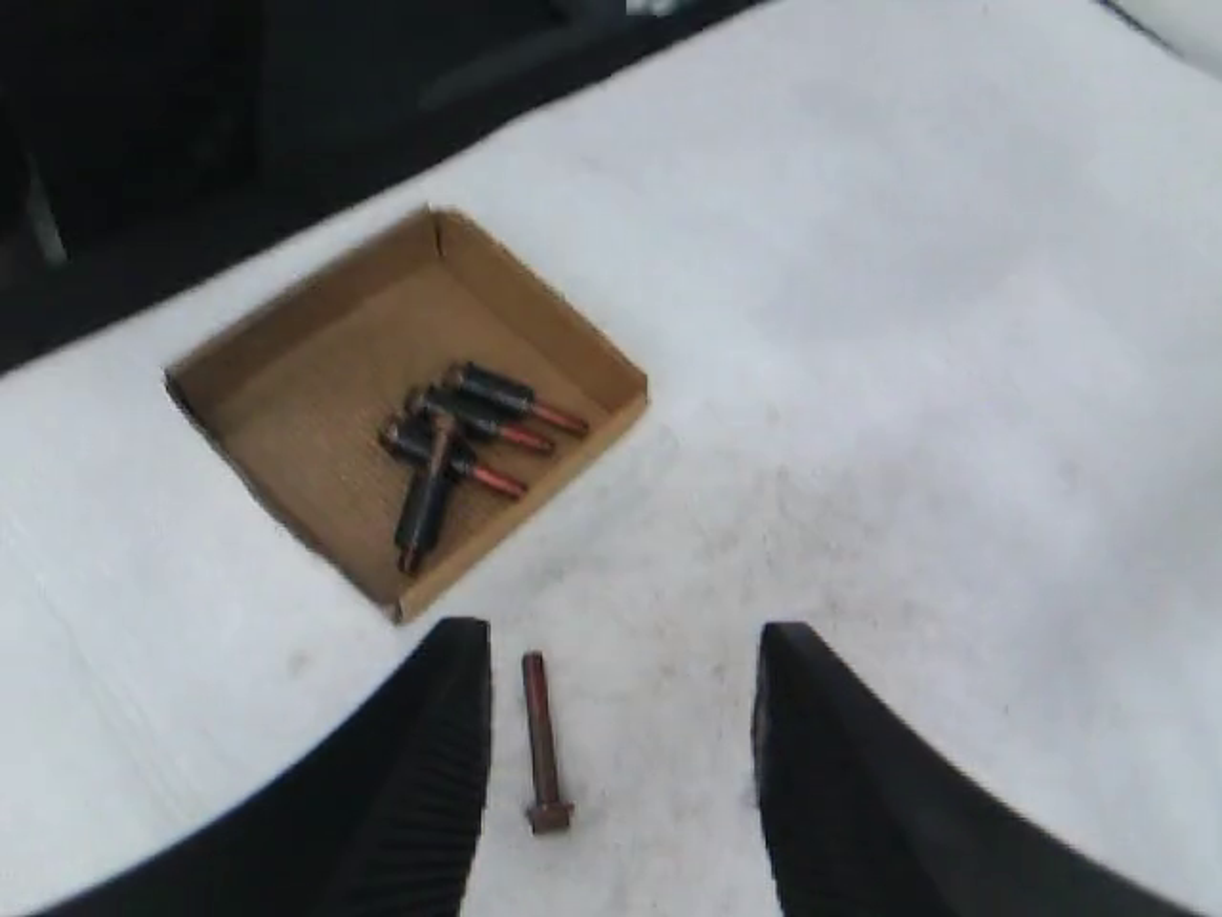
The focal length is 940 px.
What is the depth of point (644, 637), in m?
0.424
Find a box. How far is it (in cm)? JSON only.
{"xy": [317, 392], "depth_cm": 45.1}
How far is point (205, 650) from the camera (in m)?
0.391
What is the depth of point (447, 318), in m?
0.482
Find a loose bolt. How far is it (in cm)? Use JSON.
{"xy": [539, 742], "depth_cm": 38.7}
